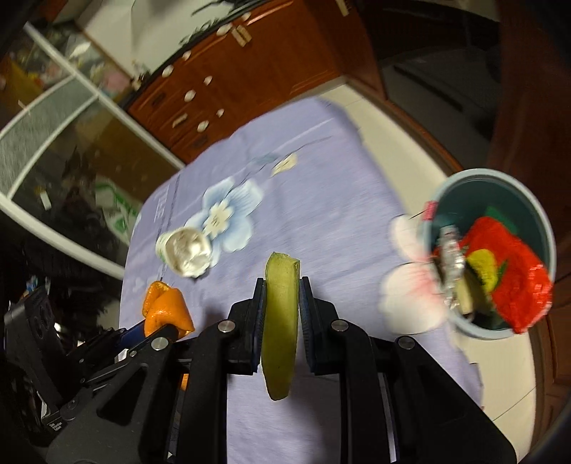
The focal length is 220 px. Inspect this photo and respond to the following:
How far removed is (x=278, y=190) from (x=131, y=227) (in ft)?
3.77

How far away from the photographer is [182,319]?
16.7 cm

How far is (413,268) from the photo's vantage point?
17.6 cm

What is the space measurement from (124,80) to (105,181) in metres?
0.95

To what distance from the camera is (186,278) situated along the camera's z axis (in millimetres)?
320

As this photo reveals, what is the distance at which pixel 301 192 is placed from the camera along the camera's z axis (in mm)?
283

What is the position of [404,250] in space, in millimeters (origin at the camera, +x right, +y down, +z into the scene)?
(118, 20, 188)

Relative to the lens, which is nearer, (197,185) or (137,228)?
(197,185)

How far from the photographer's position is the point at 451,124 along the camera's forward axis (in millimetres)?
454

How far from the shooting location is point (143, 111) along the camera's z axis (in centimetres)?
102.7

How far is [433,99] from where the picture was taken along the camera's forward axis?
0.47 m

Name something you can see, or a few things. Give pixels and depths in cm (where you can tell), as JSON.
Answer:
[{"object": "bin", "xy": [542, 228]}, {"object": "green peel", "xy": [280, 321], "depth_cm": 11.6}]

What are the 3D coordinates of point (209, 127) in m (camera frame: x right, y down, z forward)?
(-0.479, -0.670, 1.273)

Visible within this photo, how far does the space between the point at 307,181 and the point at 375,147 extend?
76.4 centimetres

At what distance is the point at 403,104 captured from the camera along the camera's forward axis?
2.289ft

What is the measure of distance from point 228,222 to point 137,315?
28.4 cm

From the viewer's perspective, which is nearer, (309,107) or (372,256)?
(372,256)

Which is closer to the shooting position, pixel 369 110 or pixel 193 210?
pixel 193 210
